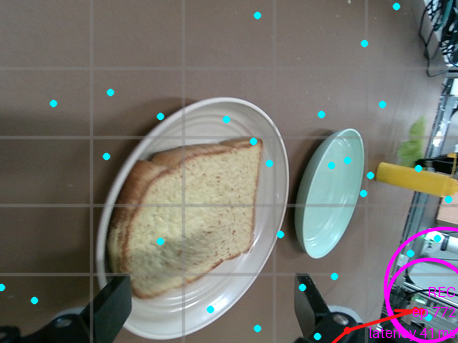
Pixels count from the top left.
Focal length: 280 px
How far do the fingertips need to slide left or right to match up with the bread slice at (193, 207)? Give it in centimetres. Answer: That's 1.8 cm left.
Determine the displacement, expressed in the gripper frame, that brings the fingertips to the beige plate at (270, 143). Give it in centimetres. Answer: Go 4.8 cm right, 8.3 cm up and 11.1 cm forward.
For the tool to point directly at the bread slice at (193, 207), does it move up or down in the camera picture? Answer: Up.
